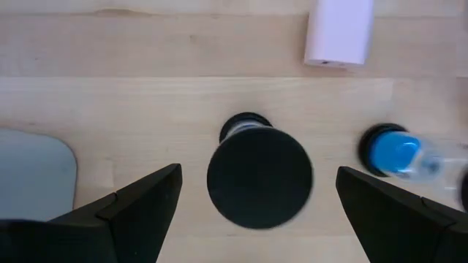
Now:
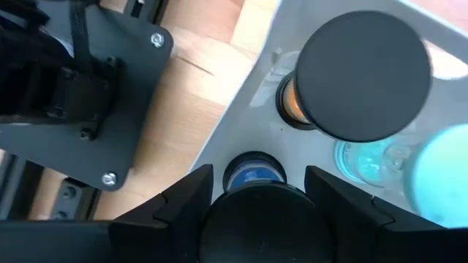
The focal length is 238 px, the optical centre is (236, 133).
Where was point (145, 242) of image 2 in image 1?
on the gripper
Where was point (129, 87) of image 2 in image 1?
out of view
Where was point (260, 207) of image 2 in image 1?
moved
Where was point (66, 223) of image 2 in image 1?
on the gripper
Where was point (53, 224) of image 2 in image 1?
on the gripper
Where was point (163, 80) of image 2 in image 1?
out of view
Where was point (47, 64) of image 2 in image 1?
moved
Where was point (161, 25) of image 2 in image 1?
out of view
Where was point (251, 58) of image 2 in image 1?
out of view
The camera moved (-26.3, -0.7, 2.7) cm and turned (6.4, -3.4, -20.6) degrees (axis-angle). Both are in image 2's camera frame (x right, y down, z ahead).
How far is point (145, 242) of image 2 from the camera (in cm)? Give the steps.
Match in image 1: it moves with the camera, so can't triangulate
Estimated depth: about 4.6 cm
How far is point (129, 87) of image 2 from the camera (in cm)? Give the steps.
Match in image 1: out of view, so can't triangulate
Estimated depth: about 17.0 cm
